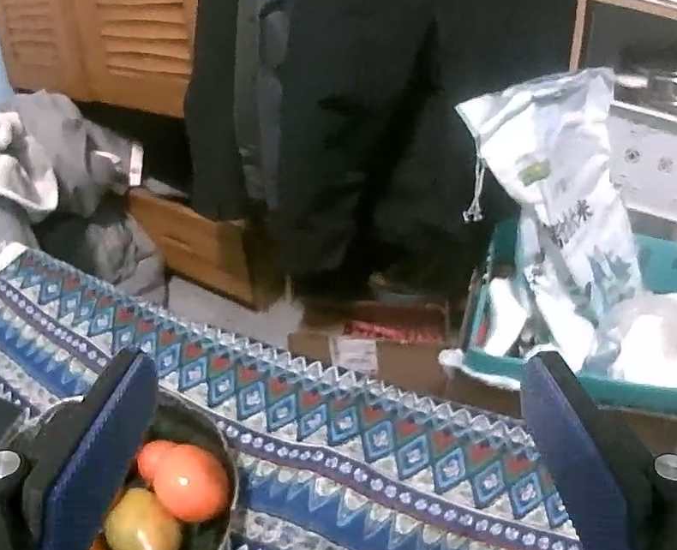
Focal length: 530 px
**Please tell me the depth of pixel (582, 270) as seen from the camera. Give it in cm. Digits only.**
57.9

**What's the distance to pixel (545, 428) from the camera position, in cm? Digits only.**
9.9

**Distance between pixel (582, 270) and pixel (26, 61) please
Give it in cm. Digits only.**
121.9

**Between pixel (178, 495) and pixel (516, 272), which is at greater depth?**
pixel (516, 272)

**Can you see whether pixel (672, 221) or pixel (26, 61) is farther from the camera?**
pixel (26, 61)

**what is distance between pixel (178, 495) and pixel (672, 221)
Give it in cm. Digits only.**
74.5

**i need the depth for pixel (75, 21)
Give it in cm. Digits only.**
85.4

